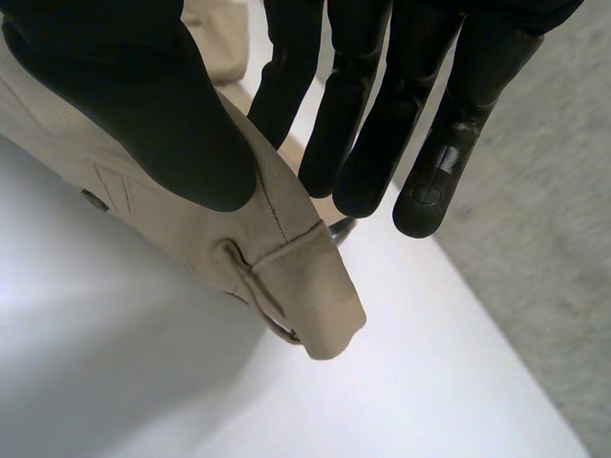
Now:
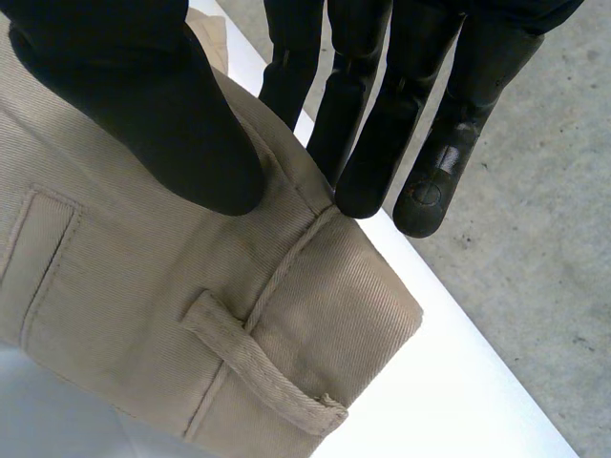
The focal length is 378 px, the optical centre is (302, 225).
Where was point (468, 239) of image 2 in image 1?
[468, 211]
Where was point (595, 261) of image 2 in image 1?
[584, 233]
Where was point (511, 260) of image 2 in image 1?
[507, 230]
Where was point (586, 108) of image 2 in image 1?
[587, 87]
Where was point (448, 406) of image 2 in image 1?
[429, 349]
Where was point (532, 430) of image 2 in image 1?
[512, 381]
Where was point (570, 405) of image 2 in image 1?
[552, 363]
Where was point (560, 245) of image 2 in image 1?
[553, 217]
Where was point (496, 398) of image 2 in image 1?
[481, 351]
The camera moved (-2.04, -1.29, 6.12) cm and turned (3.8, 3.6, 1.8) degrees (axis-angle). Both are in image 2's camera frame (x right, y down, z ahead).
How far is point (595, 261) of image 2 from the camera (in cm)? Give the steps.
Same point in image 1: (584, 233)
Lens distortion: small
With the camera's turn undone = (584, 233) rotated by (-3.8, -3.6, -1.8) degrees = (550, 249)
Parallax in x = 550 - 595 = -45 px
Pixels from centre = 550 - 302 = 248 px
Depth = (focal length * move right - pixels from centre * move ahead) / parallax = (378 * (-2.04) - 248 * 6.12) / (-45) = (-771.12 - 1517.76) / (-45) = -2288.88 / (-45) = 50.9 cm
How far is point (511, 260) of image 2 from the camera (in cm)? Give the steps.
Same point in image 1: (507, 230)
Lens distortion: small
With the camera's turn undone = (507, 230) rotated by (-3.8, -3.6, -1.8) degrees = (478, 249)
Parallax in x = 478 - 511 = -33 px
Pixels from centre = 478 - 302 = 176 px
Depth = (focal length * move right - pixels from centre * move ahead) / parallax = (378 * (-2.04) - 176 * 6.12) / (-33) = (-771.12 - 1077.12) / (-33) = -1848.24 / (-33) = 56.0 cm
